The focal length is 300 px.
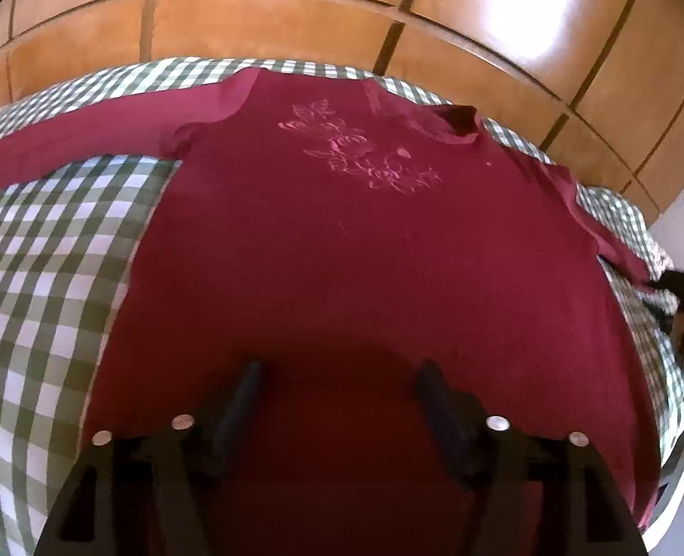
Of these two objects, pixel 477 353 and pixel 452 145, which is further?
pixel 452 145

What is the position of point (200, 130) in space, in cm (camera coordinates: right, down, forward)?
(-10.4, -11.1, 18.3)

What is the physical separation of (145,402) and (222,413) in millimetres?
44

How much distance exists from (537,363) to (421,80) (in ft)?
1.473

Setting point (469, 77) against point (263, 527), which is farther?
point (469, 77)

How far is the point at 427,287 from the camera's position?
0.161 metres

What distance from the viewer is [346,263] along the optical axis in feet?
0.507

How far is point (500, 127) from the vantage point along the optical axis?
414 millimetres

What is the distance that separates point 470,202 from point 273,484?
9.04 inches

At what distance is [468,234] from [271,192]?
13.6 centimetres

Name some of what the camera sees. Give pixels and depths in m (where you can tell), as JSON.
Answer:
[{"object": "shirt", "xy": [365, 277], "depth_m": 0.153}, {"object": "checked bed", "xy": [37, 277]}]

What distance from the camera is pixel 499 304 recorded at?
0.559 feet

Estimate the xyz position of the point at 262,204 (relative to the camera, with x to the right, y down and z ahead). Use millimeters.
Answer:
(-45, -42, 160)

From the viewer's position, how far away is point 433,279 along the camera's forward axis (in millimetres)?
165

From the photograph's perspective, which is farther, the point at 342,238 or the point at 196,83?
the point at 196,83

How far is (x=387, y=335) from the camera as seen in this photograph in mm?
138

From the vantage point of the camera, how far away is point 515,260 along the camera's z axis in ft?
0.655

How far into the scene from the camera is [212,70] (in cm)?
29.4
